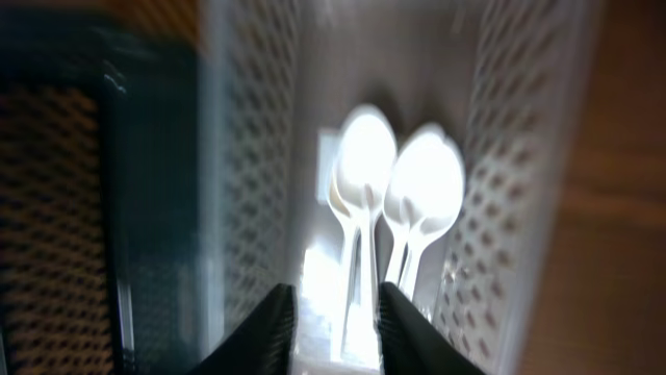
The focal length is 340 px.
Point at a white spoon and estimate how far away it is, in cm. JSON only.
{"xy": [431, 183], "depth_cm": 19.5}
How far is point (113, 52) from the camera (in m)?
0.20
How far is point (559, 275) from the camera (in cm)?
21.2
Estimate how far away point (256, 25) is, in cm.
20.4
